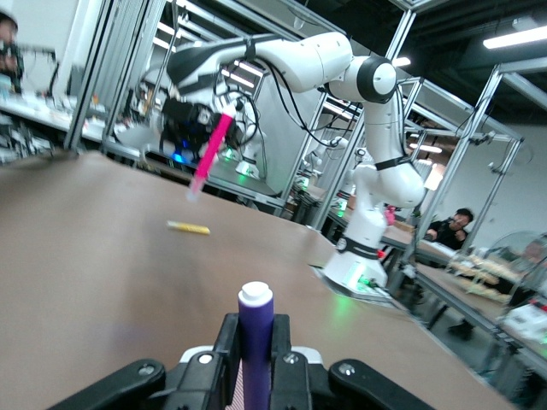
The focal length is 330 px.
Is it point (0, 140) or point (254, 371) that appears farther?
point (0, 140)

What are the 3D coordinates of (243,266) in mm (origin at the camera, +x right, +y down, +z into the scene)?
(-90, 157, 907)

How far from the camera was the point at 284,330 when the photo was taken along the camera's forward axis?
0.474 ft

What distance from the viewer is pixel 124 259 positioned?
68.7 centimetres

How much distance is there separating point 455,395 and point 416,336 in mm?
222

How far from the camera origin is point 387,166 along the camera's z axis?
3.068 feet

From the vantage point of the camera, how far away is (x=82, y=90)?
1.27 m

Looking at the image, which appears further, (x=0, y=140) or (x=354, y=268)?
(x=0, y=140)

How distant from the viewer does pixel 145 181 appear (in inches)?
56.65

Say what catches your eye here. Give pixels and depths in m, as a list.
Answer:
- yellow pen (188, 226): 1.043 m
- purple pen (255, 329): 0.147 m

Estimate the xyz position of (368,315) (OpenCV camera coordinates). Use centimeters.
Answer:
(25.2, 29.1, 89.8)

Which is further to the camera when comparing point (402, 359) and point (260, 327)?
point (402, 359)

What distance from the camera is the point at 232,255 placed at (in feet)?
3.13

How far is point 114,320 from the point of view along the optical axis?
49.3 cm

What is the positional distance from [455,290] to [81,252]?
5.619ft

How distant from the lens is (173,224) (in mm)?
1020

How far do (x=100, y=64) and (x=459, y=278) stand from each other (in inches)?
89.94

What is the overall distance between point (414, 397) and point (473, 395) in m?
0.77
